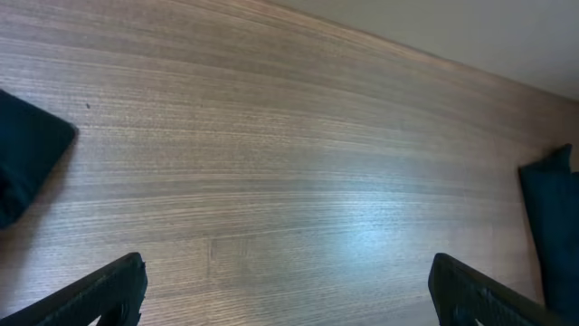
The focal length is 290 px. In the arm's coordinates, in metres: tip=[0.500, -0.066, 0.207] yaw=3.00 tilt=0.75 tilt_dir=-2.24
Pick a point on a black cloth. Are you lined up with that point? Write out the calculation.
Black cloth: at (37, 136)
Where the gripper would land, going straight down: (194, 230)
Gap right in the picture ≈ -0.129 m
Gap up in the picture ≈ 0.076 m
Picture right, in the arm's axes = (cos(yaw), sin(yaw)) = (cos(3.00), sin(3.00)) = (-0.990, 0.141)
Picture up, in the arm's axes = (-sin(yaw), cos(yaw)) = (-0.141, -0.990)
Move = gap right * picture right + gap up * picture up = -0.129 * (-0.990, 0.141) + 0.076 * (-0.141, -0.990) = (0.117, -0.093) m
New position = tip + move = (0.500, -0.066) + (0.117, -0.093) = (0.617, -0.159) m
Distance to move = sqrt(0.117^2 + (-0.093)^2) = 0.149 m
Lined up (within 0.02 m)? 0.149 >= 0.02, so no
